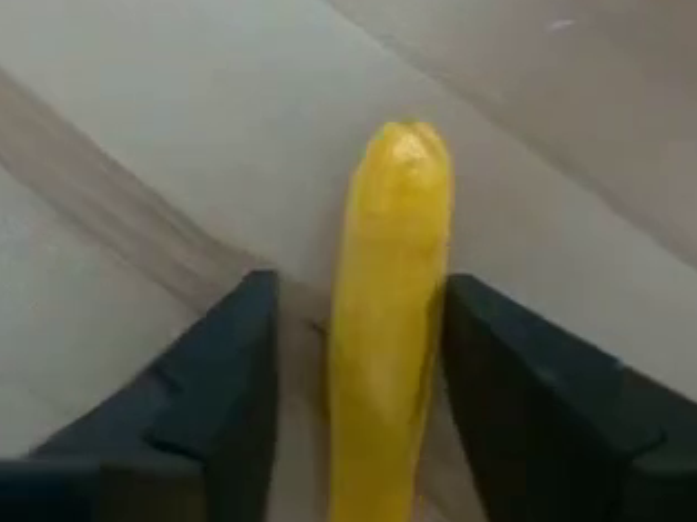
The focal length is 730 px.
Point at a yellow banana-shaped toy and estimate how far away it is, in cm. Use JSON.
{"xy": [394, 218], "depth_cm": 9.9}
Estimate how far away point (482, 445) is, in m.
0.089
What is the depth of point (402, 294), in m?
0.098
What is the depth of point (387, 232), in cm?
9.9
